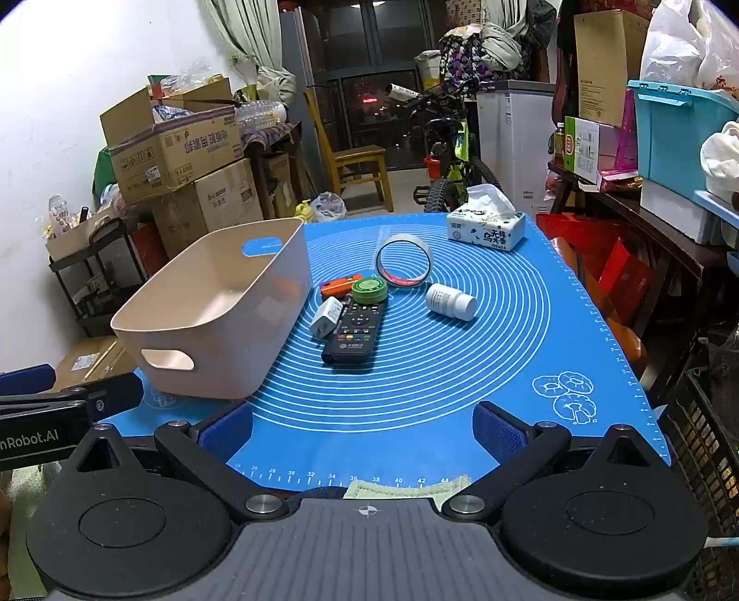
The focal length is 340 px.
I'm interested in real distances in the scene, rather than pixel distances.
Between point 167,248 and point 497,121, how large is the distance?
5.301 feet

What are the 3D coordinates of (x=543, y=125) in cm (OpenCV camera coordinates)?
(79.2, -90.5, 122.5)

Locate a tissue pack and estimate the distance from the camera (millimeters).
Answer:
(487, 229), 581 millimeters

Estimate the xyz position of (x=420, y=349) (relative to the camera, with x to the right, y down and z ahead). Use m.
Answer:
(0.061, 0.029, 0.409)

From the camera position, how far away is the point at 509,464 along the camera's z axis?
70 mm

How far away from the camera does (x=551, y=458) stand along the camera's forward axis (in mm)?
71

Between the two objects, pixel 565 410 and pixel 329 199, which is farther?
pixel 329 199

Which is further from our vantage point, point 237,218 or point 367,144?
point 367,144

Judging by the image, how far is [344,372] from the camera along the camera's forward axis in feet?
1.300

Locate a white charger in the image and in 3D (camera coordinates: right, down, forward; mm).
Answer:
(325, 317), at (-55, -10, 433)

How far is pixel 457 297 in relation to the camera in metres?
0.427

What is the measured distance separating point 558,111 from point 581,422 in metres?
1.366

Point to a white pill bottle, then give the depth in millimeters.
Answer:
(451, 301), 427 millimeters

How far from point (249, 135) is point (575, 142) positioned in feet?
4.207

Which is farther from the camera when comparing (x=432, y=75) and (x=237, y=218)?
(x=432, y=75)

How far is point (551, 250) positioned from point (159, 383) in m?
0.667

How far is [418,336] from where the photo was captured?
430 millimetres

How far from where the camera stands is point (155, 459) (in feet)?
0.250

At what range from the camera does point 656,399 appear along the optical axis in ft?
2.238

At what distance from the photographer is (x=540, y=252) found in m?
0.565

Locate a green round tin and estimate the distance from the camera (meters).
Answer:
(370, 291), 0.459 meters

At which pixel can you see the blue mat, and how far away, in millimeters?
(462, 370), 370 millimeters

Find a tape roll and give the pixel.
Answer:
(404, 264)
